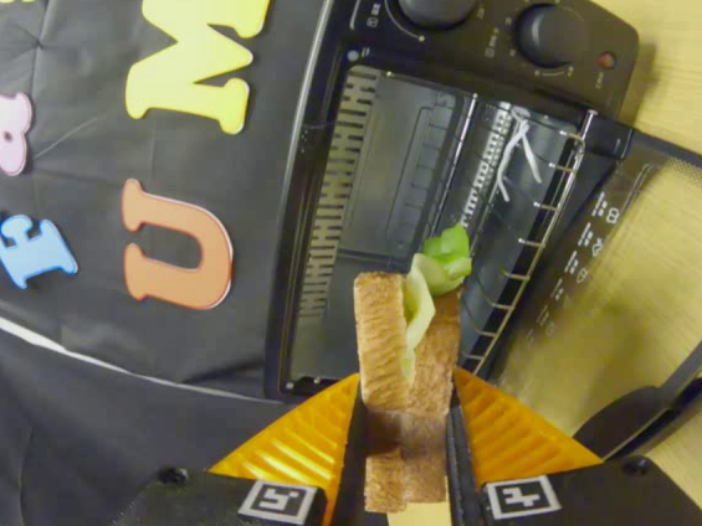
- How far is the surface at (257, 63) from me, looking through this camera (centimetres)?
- Somewhere near 66.8 centimetres.
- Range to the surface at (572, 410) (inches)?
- Around 8.6 inches.
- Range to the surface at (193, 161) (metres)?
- That's 0.790 metres.
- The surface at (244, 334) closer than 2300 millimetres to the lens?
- Yes
